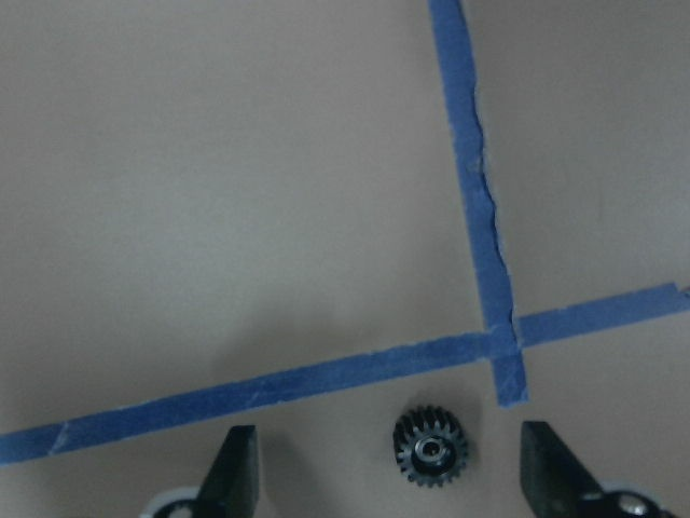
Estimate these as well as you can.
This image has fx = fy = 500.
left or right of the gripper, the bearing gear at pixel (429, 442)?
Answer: right
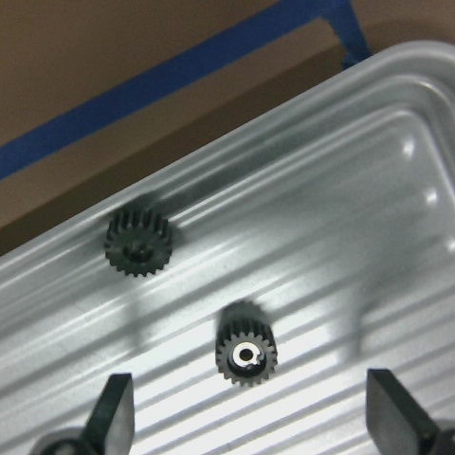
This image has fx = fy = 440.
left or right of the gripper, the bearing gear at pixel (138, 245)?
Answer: left
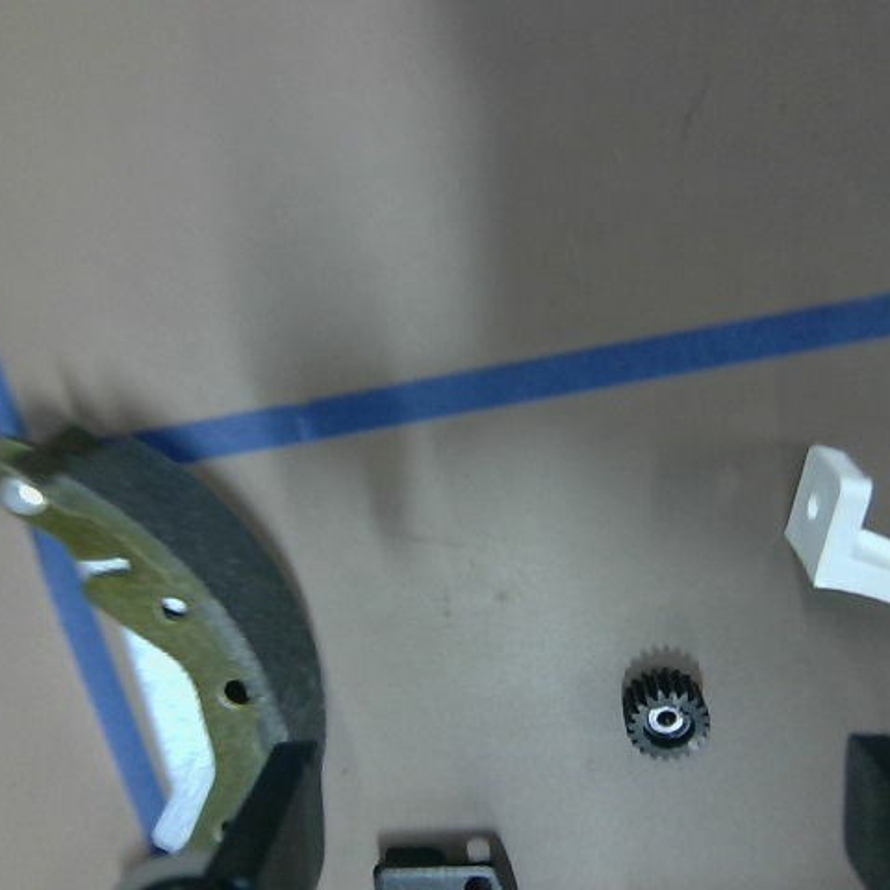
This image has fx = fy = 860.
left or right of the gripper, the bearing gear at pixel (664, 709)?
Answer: right
